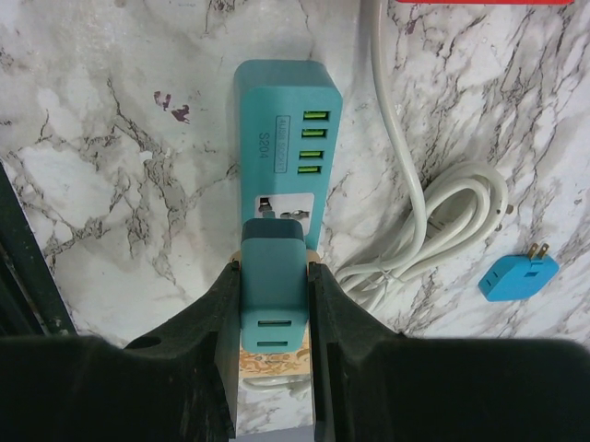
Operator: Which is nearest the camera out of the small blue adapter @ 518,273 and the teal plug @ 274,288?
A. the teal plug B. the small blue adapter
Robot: A
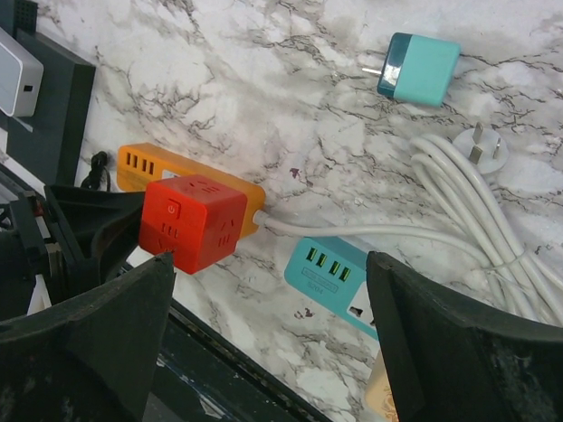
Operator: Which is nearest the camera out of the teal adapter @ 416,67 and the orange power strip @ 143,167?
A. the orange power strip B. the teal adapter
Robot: B
